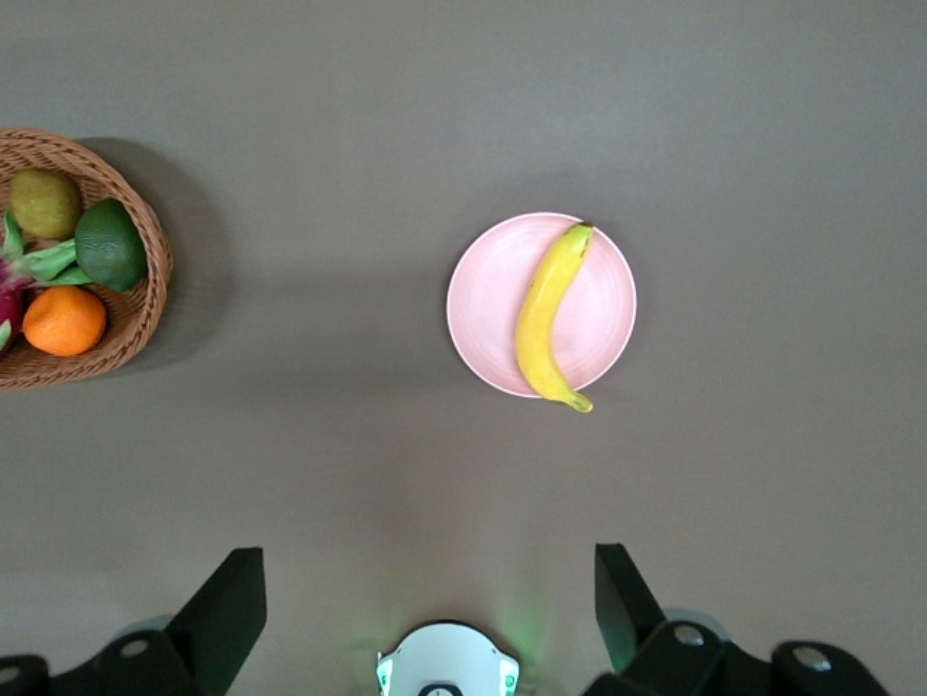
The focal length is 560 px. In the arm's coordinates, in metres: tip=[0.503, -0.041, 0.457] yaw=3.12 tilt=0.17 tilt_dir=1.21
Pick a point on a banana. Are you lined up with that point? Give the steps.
Banana: at (565, 257)
Spot straight below the gripper: (476, 292)
Gap right in the picture ≈ 0.091 m
Gap up in the picture ≈ 0.040 m
Picture right, in the arm's axes = (cos(yaw), sin(yaw)) = (cos(3.12), sin(3.12)) = (-1.000, 0.022)
Picture up, in the arm's axes = (-sin(yaw), cos(yaw)) = (-0.022, -1.000)
Move = gap right × picture right + gap up × picture up = 0.091 × (-1.000, 0.022) + 0.040 × (-0.022, -1.000) = (-0.092, -0.038) m
New position = tip + move = (0.503, -0.041) + (-0.092, -0.038) = (0.411, -0.079) m
Distance to move = √((-0.092)² + (-0.038)²) = 0.100 m
Lined up (within 0.02 m)? 0.100 ≥ 0.02, so no
